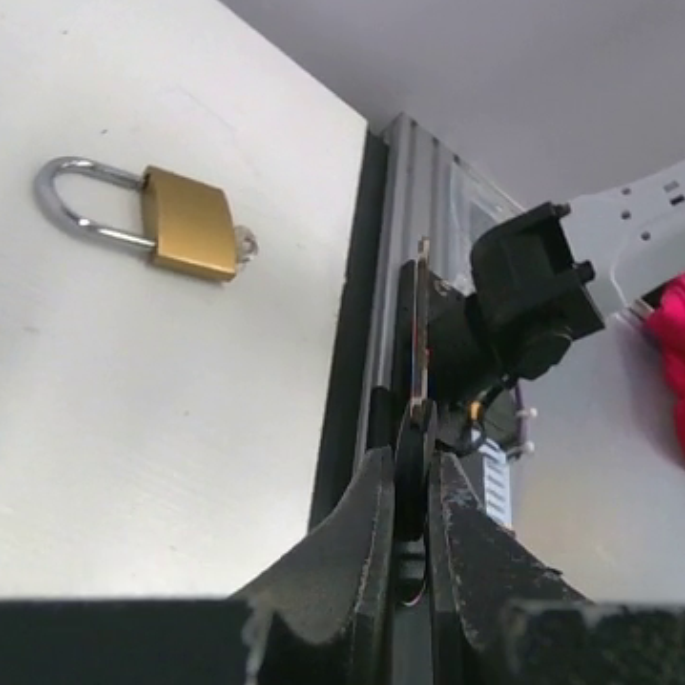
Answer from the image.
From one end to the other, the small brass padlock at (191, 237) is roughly 13 cm.
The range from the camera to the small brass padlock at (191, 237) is 43 cm.
